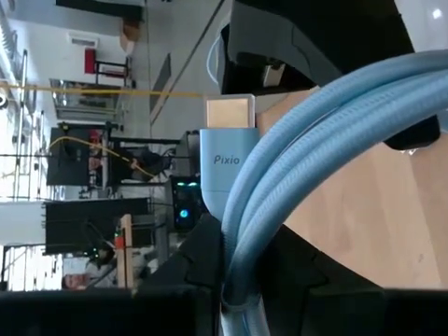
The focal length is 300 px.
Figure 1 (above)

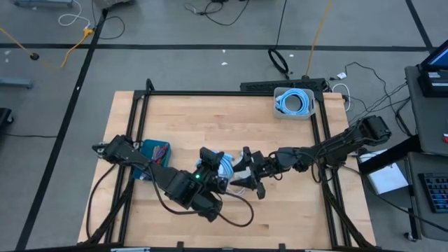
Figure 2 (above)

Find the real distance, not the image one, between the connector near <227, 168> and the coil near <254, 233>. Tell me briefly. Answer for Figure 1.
As the crow flies, the connector near <227, 168> to the coil near <254, 233> is 3 centimeters.

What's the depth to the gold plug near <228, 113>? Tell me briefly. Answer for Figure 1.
The camera sees the gold plug near <228, 113> at a depth of 10 centimeters.

